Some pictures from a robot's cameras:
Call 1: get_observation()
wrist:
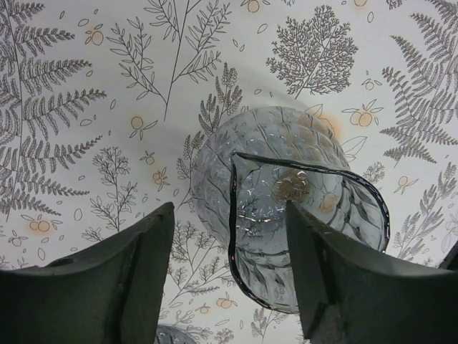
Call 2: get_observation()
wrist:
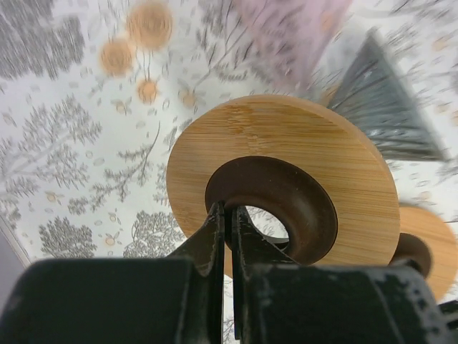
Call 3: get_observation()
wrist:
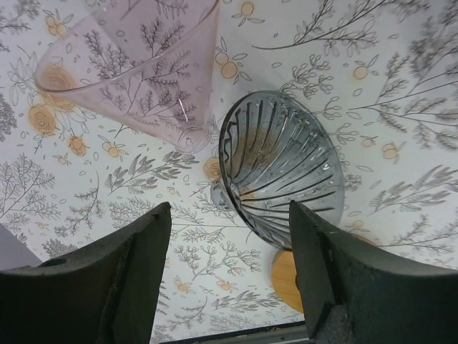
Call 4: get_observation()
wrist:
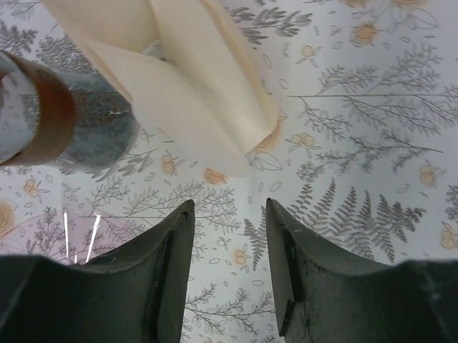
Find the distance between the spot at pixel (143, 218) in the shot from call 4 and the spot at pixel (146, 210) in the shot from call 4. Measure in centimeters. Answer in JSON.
{"answer_cm": 0.8}

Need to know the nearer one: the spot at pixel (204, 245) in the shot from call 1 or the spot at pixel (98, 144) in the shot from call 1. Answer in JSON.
{"answer": "spot at pixel (98, 144) in the shot from call 1"}

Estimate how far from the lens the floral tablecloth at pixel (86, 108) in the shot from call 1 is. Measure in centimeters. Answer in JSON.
{"answer_cm": 18.4}

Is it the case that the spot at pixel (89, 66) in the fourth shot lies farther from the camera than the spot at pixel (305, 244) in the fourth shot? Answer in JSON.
{"answer": true}

